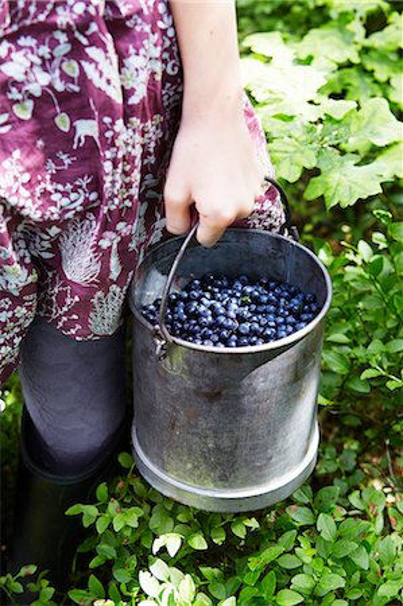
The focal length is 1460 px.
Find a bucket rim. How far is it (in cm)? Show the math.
Position in the image: (248, 346)
Opposite edges: (130, 306), (329, 298)
Apparent size = √((329 − 130)² + (306 − 298)²) = 199 px
True size ≈ 18.2 cm
Depth = focal length × true size / apparent size = 1460 × 18.2 / 199 = 133.5 cm
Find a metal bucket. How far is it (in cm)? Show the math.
Position in the image: (227, 391)
Opposite edges: (219, 509), (240, 229)
Apparent size = √((240 − 219)² + (509 − 229)²) = 281 px
True size ≈ 27.6 cm
Depth = focal length × true size / apparent size = 1460 × 27.6 / 281 = 143.4 cm
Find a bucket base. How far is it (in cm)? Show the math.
Position in the image: (228, 496)
Opposite edges: (151, 485), (307, 477)
Apparent size = √((307 − 151)² + (485 − 477)²) = 156 px
True size ≈ 15.8 cm
Depth = focal length × true size / apparent size = 1460 × 15.8 / 156 = 147.9 cm
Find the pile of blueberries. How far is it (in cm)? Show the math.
Position in the image: (235, 311)
Opposite edges: (143, 314), (320, 309)
Apparent size = √((320 − 143)² + (314 − 309)²) = 177 px
True size ≈ 17.5 cm
Depth = focal length × true size / apparent size = 1460 × 17.5 / 177 = 144.4 cm
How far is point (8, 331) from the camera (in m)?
1.407
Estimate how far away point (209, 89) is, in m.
1.288
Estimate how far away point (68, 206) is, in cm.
131.3
